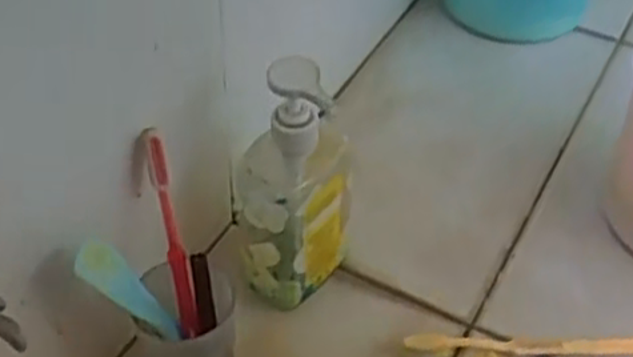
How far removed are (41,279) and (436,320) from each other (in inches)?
11.33

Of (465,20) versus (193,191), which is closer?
(193,191)

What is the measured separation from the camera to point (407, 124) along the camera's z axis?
2.591 ft

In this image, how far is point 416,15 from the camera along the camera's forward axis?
0.923 m

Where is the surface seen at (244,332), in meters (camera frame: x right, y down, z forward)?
(-0.051, 0.109, 0.627)

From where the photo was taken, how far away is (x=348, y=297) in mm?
661

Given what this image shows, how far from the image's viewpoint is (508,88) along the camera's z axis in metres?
0.849

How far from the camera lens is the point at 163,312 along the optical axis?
55.5cm

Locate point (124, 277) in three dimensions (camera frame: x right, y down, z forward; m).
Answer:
(-0.114, 0.059, 0.524)

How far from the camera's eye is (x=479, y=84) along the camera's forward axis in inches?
33.57

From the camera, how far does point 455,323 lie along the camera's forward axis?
0.650 metres

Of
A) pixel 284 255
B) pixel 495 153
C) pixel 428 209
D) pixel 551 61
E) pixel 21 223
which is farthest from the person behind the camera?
pixel 551 61

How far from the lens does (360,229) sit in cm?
67.3

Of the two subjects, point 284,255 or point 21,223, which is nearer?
point 21,223

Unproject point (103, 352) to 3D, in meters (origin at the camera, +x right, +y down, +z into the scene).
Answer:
(-0.145, 0.118, 0.596)

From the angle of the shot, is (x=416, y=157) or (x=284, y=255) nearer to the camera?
(x=284, y=255)

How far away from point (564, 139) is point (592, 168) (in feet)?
0.142

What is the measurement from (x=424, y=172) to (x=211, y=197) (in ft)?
0.594

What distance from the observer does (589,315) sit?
2.167 feet

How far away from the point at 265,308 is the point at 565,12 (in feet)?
1.469

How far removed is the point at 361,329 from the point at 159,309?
6.47 inches

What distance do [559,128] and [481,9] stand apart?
16.6 cm

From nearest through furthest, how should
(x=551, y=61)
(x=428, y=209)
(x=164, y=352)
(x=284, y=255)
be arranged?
(x=164, y=352)
(x=284, y=255)
(x=428, y=209)
(x=551, y=61)
